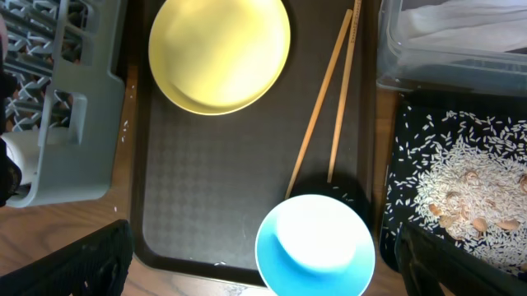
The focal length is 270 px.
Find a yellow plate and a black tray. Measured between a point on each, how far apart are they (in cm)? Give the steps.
Yellow plate: at (218, 46), depth ≈ 34.8 cm
Black tray: at (215, 161), depth ≈ 34.4 cm
Difference across the image ≈ 15.0 cm
Depth difference = 34.8 - 34.4 = 0.4 cm
Distance = sqrt(difference across the image^2 + depth difference^2) = sqrt(15.0^2 + 0.4^2) = 15.0 cm
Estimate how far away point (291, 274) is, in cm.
30.1
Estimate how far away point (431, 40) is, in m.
0.281
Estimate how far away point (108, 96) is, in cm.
35.1
